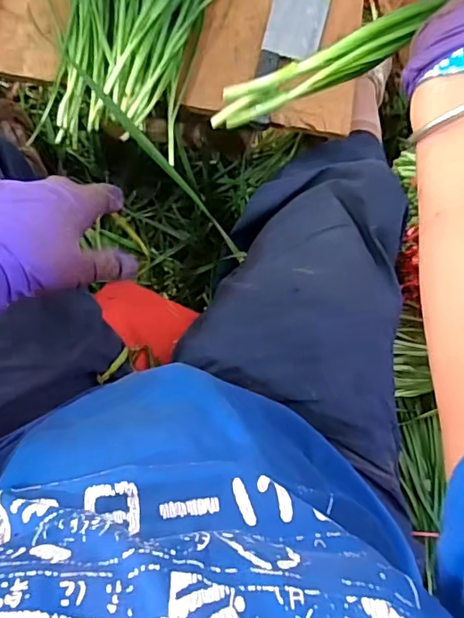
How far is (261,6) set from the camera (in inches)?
27.75

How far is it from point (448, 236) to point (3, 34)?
59.7cm

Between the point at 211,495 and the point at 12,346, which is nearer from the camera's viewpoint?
the point at 211,495

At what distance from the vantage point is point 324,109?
2.271 ft

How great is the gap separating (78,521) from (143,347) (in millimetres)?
310

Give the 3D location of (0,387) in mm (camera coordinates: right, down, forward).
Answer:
(-171, 59, 376)

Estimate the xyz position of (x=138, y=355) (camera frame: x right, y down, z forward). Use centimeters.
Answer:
(-9.7, 4.9, 53.4)

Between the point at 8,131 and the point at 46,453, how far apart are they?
638 mm

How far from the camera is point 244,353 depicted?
45.4 cm

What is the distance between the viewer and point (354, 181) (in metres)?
0.59

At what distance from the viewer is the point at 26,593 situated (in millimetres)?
184

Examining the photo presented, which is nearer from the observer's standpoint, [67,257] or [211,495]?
[211,495]

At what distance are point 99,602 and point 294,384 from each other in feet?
0.93

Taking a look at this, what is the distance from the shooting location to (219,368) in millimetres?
447

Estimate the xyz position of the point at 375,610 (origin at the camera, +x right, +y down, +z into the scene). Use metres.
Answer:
(0.057, 0.121, 0.201)

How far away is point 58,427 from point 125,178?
555 millimetres

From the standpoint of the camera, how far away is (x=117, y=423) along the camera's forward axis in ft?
1.13

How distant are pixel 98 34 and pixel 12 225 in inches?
17.12

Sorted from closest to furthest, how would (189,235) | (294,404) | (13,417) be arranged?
(13,417)
(294,404)
(189,235)

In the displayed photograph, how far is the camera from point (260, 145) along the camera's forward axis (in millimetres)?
982

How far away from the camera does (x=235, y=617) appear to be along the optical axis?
0.19m

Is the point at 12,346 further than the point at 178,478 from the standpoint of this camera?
Yes

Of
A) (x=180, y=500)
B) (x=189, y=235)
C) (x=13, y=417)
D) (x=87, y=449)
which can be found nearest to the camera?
(x=180, y=500)
